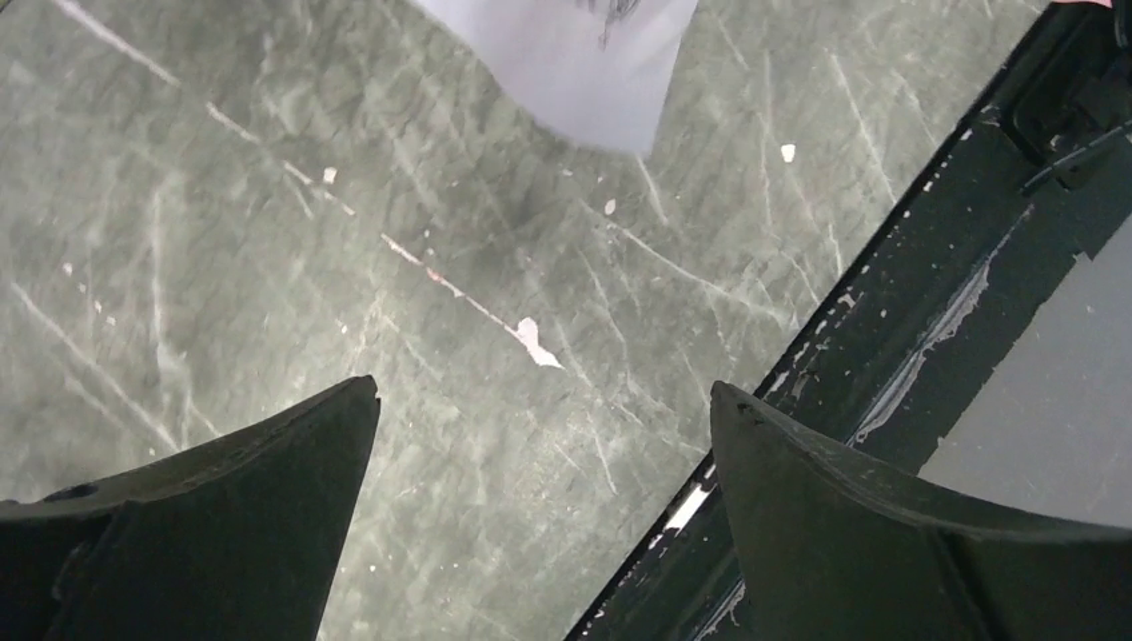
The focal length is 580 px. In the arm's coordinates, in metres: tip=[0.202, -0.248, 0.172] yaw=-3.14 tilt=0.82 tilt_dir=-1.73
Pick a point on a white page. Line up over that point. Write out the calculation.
White page: pixel (580, 56)
Spot straight below the gripper: (500, 331)
Gap right in the picture ≈ 0.039 m
Gap up in the picture ≈ 0.142 m
Picture right, in the arm's axes = (cos(yaw), sin(yaw)) = (cos(-3.14), sin(-3.14)) = (-1.000, -0.002)
Picture up, in the arm's axes = (-sin(yaw), cos(yaw)) = (0.002, -1.000)
Move = gap right × picture right + gap up × picture up = 0.039 × (-1.000, -0.002) + 0.142 × (0.002, -1.000) = (-0.039, -0.142) m
Goal = tip + move = (0.202, -0.248) + (-0.039, -0.142) = (0.163, -0.390) m
Length of the move = √((-0.039)² + (-0.142)²) = 0.147 m
Already lined up (within 0.02 m)? 0.147 ≥ 0.02, so no
